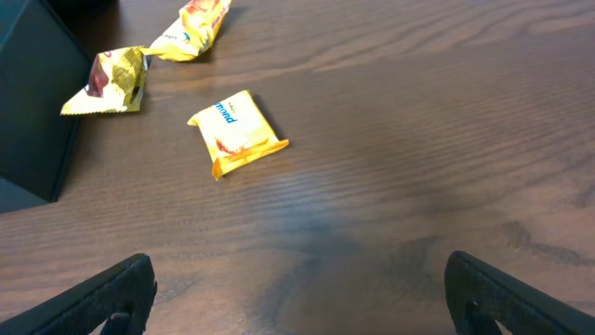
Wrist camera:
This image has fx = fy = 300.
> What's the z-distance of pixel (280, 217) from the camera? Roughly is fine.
around 21 centimeters
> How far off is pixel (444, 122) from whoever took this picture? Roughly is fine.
around 25 centimeters
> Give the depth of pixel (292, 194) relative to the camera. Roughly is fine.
around 22 centimeters
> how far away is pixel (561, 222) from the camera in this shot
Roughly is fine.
around 19 centimeters
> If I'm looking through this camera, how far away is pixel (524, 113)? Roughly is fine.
around 24 centimeters
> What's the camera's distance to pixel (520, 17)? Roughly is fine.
around 31 centimeters
